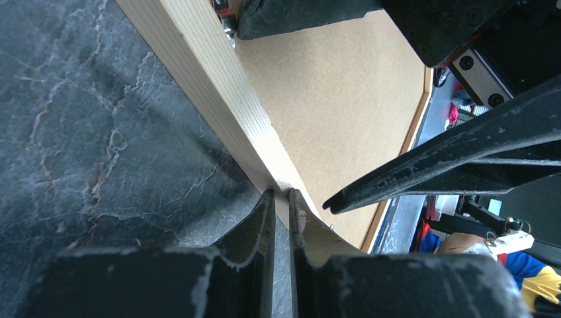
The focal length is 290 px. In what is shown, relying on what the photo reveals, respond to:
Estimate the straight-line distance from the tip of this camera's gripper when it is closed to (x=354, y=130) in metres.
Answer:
0.116

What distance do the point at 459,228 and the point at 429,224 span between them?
0.157 meters

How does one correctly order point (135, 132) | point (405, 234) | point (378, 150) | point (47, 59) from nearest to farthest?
point (47, 59) < point (135, 132) < point (378, 150) < point (405, 234)

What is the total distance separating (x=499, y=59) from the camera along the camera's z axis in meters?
0.116

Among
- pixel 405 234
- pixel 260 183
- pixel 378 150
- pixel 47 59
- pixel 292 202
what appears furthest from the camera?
pixel 405 234

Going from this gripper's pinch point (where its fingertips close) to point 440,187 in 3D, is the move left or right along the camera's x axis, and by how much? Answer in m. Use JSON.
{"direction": "right", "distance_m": 0.056}

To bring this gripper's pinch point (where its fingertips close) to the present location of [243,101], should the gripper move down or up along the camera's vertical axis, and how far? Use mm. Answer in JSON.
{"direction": "up", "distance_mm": 40}

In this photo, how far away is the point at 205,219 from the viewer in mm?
129

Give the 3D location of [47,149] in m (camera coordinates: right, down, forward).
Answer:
(-0.062, -0.003, 0.074)

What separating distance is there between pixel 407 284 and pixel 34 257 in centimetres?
9.5

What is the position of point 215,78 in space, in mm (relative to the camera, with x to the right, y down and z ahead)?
(-23, -27, 95)

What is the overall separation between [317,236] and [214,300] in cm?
5.7

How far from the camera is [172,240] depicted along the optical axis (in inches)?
4.57

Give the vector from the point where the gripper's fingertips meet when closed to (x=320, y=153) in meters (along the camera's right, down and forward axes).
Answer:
(0.026, -0.023, 0.049)

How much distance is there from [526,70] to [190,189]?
14.3 centimetres

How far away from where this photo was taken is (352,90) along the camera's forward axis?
222 mm

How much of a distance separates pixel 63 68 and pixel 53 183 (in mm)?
31

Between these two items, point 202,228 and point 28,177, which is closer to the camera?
point 28,177

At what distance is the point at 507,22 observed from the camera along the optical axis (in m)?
0.112

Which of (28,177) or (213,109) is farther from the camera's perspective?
(213,109)

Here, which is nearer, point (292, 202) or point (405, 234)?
point (292, 202)

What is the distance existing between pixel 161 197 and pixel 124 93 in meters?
0.040

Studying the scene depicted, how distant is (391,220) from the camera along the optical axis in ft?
1.637

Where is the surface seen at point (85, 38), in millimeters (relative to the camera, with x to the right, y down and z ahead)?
(-53, -32, 75)

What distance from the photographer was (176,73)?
0.096 m

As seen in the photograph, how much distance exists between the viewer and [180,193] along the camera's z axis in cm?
11.3

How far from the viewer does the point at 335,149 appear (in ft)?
0.707
